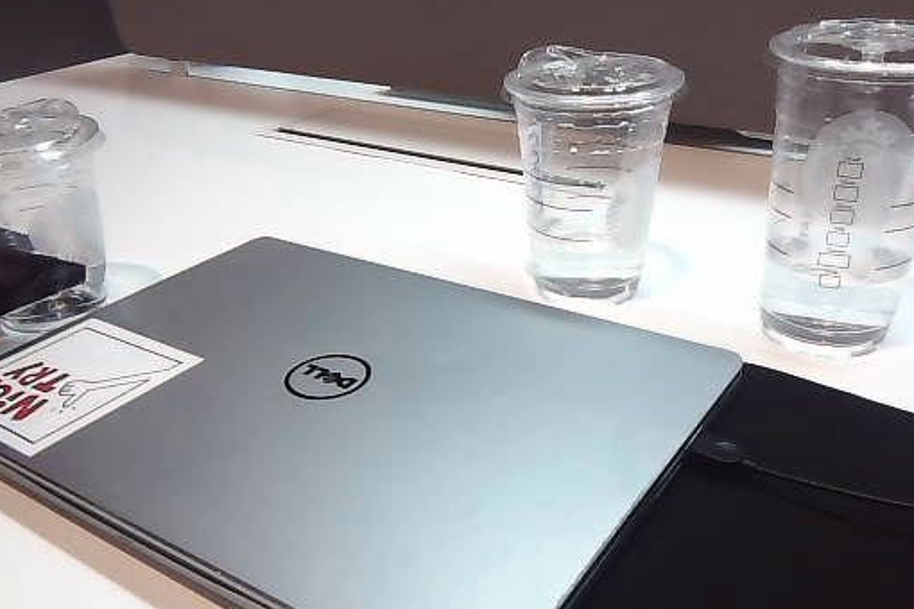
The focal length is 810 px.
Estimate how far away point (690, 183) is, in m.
0.643
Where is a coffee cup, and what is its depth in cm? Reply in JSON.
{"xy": [18, 203], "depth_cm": 42.6}
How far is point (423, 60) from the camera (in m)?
0.821
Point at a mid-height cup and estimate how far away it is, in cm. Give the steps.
Position in the image: (590, 169)
Edge pixels: (567, 297), (597, 53)
Span in the image = √((597 − 567)² + (297 − 53)²) = 246 px
Actual span ≈ 13.0 cm
Depth = focal length × actual span ÷ span in the image = 810 × 13.0 ÷ 246 = 42.8 cm
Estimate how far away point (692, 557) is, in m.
0.291
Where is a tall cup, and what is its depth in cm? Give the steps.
Position in the image: (864, 180)
Edge pixels: (870, 350), (883, 20)
Span in the image = √((883 − 870)² + (350 − 20)²) = 330 px
Actual span ≈ 15.4 cm
Depth = focal length × actual span ÷ span in the image = 810 × 15.4 ÷ 330 = 37.8 cm
